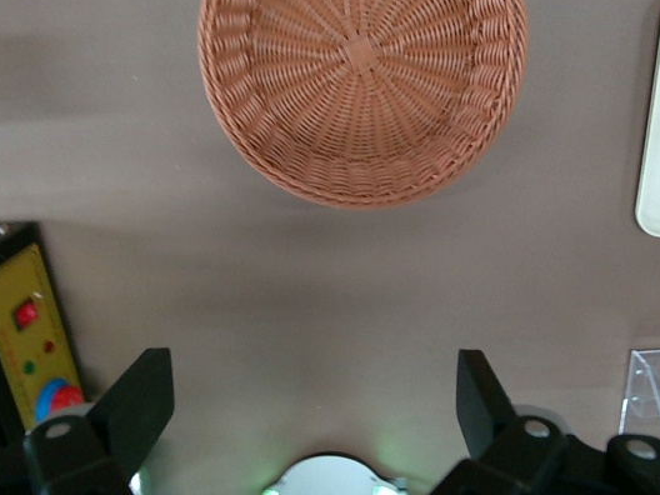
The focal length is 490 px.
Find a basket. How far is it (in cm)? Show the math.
Pixel: (364, 25)
Endpoints: (200, 51), (524, 51)
Apparent size = 524 - 200 = 324 px
Physical size: about 28.8 cm
Depth = focal length * physical size / apparent size = 490 * 28.8 / 324 = 43.6 cm
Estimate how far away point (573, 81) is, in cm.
49.3
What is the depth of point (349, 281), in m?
0.57
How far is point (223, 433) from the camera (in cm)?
65.0
